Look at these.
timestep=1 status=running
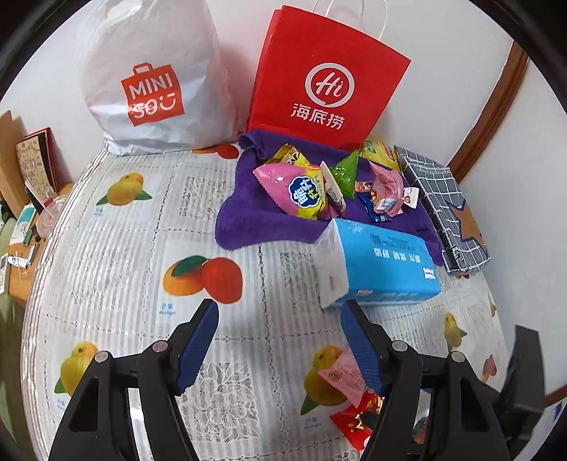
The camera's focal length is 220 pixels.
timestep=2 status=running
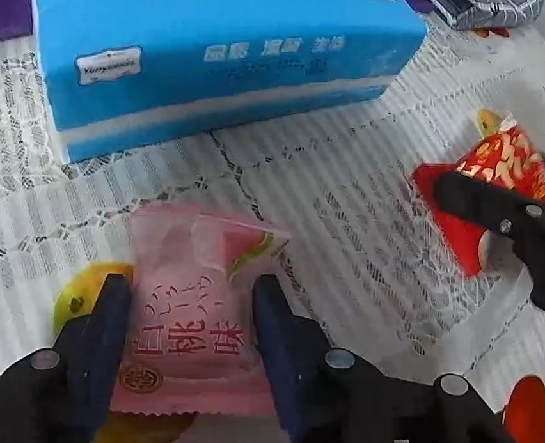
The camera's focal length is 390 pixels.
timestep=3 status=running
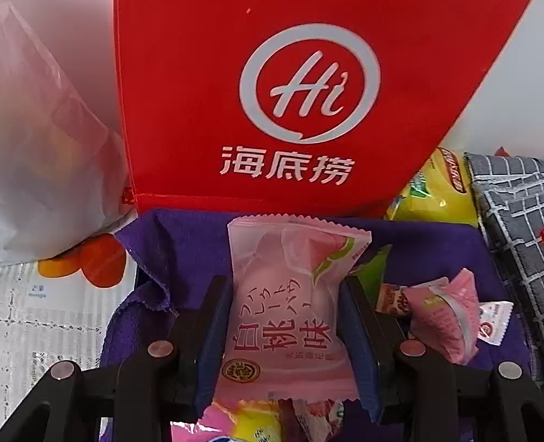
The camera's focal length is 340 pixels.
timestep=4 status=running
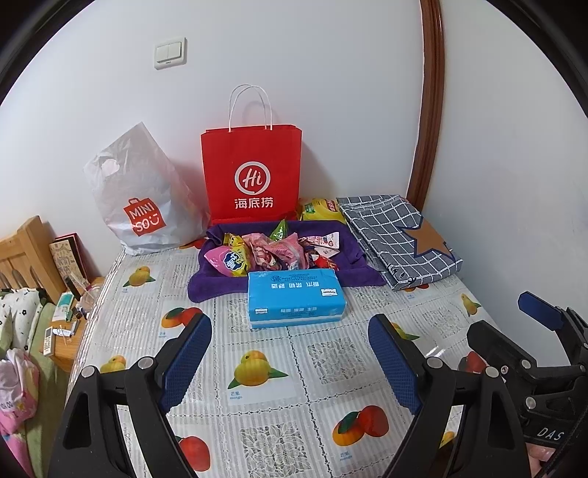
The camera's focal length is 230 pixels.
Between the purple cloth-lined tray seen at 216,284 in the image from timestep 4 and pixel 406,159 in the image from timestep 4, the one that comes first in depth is the purple cloth-lined tray seen at 216,284 in the image from timestep 4.
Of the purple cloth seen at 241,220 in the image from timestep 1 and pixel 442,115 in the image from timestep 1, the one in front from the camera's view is the purple cloth seen at 241,220 in the image from timestep 1.
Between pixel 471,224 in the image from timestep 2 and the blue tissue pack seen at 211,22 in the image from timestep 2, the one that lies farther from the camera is pixel 471,224 in the image from timestep 2.
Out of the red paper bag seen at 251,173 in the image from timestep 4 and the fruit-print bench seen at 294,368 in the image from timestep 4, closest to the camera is the fruit-print bench.
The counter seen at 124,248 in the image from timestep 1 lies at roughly 198 millimetres from the camera.
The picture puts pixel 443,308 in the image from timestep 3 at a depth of 201 millimetres.
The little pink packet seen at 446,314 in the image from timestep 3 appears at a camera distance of 198 millimetres.
